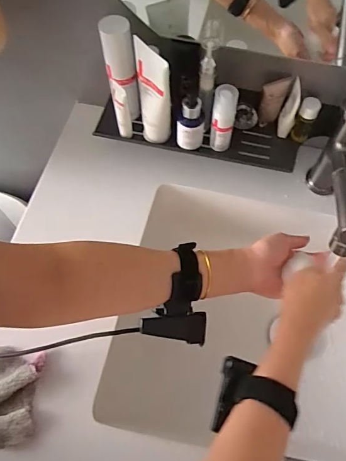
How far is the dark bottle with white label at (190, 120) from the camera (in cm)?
54.3
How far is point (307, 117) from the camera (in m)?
0.56
